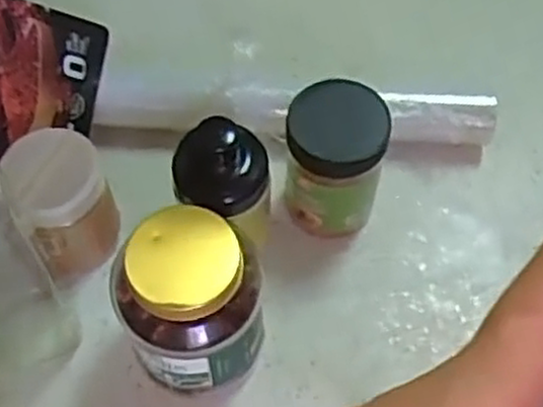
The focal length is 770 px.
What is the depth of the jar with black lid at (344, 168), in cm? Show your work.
Edges: (339, 78), (336, 236)
Physical size ≈ 10.6 cm
Size in pixels = √((339 - 336)² + (236 - 78)²) = 158 px
Distance from the camera = focal length · physical size / size in pixels = 770 · 10.6 / 158 = 51.7 cm
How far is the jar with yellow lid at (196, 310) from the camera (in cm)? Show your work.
Edges: (187, 204), (187, 393)
Physical size ≈ 11.3 cm
Size in pixels = 393 - 204 = 189 px
Distance from the camera = focal length · physical size / size in pixels = 770 · 11.3 / 189 = 46.0 cm
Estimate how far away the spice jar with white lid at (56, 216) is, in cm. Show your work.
Edges: (28, 132), (99, 267)
Physical size ≈ 10.2 cm
Size in pixels = √((99 - 28)² + (267 - 132)²) = 153 px
Distance from the camera = focal length · physical size / size in pixels = 770 · 10.2 / 153 = 51.3 cm
